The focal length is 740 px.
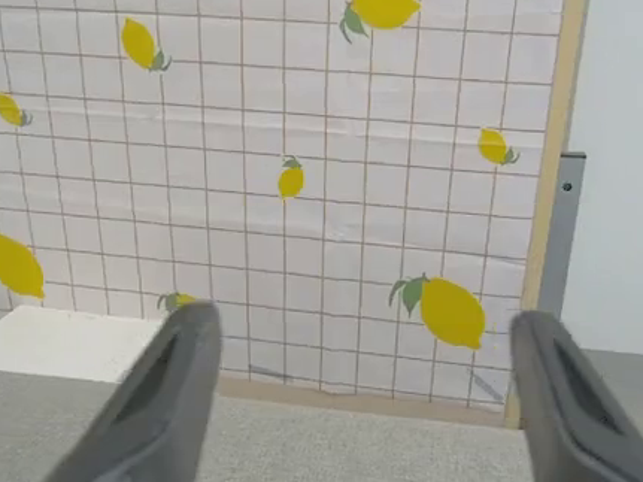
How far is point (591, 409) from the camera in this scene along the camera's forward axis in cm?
8.8

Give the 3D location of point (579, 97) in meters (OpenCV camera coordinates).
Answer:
(0.328, -0.180, 0.924)

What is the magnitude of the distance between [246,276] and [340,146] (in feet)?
0.679

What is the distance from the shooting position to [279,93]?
82.9cm

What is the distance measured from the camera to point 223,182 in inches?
34.65

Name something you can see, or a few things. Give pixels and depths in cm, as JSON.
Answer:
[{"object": "lemon-print panel", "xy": [220, 115], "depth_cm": 85.3}, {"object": "white box", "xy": [54, 339], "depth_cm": 92.6}]

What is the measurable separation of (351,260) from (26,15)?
1.547 feet

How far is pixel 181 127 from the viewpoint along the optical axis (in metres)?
0.866

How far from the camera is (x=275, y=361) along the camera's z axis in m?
0.955

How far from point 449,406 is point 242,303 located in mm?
293

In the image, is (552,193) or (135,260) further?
(135,260)

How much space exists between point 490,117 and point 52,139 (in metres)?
0.522

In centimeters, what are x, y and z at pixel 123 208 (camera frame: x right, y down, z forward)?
(-24.4, -4.0, 91.9)

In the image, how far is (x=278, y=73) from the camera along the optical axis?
0.821m

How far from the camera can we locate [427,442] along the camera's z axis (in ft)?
1.304

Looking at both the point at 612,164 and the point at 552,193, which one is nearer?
the point at 552,193

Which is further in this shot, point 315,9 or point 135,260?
point 135,260

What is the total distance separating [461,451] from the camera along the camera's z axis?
39.2 cm
